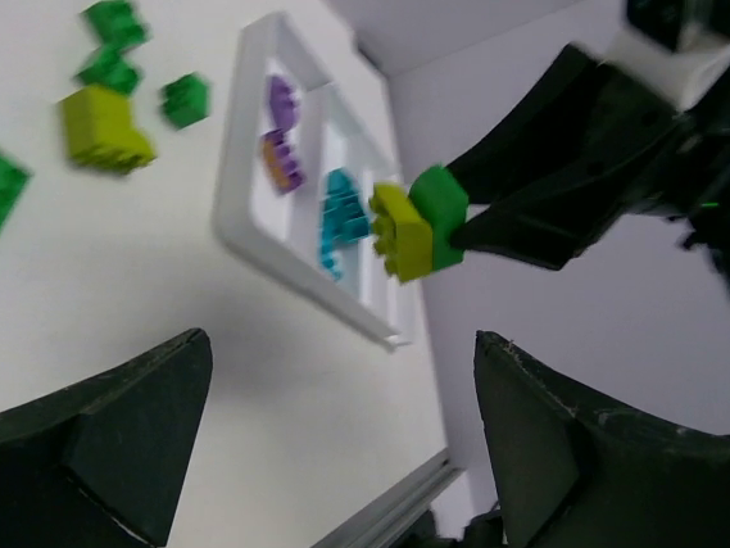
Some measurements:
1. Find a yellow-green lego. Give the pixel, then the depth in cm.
(107, 127), 32 cm
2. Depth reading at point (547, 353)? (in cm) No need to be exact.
83 cm
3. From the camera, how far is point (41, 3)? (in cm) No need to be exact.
33 cm
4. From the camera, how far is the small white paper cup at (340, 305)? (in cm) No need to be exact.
no small white paper cup visible
